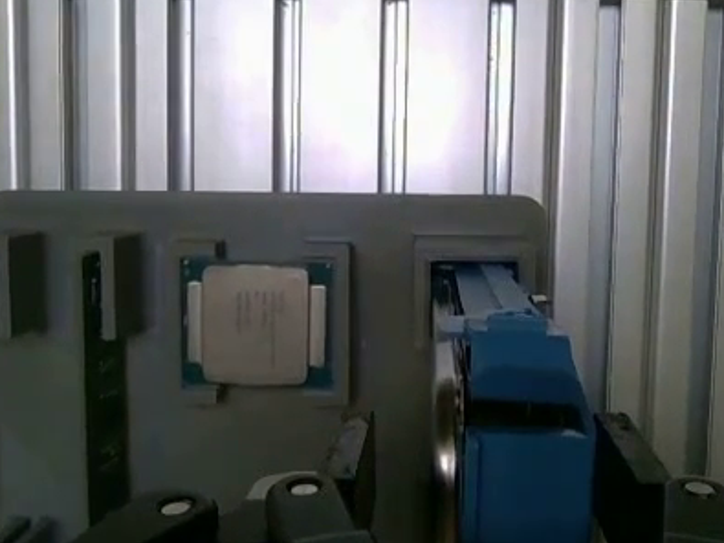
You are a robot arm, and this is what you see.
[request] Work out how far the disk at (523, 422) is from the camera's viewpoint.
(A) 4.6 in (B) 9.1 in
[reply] A
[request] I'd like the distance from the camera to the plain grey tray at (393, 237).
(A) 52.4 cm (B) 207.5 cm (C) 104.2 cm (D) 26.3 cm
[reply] D
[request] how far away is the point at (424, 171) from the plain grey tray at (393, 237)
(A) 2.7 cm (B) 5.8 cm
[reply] A
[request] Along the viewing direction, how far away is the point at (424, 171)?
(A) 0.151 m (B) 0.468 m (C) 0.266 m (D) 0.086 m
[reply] C
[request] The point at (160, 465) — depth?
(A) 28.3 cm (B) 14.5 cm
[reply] A
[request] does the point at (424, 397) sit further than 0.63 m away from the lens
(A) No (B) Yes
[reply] A
